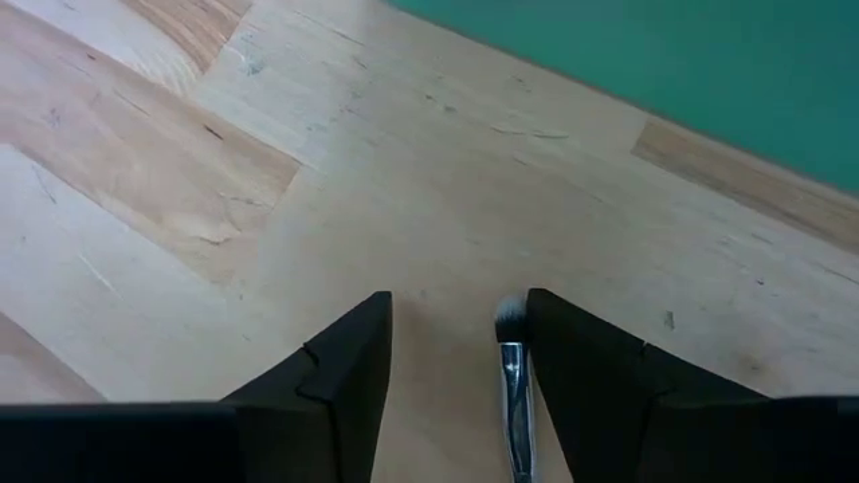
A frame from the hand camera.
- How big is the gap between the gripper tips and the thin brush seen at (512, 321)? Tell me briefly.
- 1.1 cm.
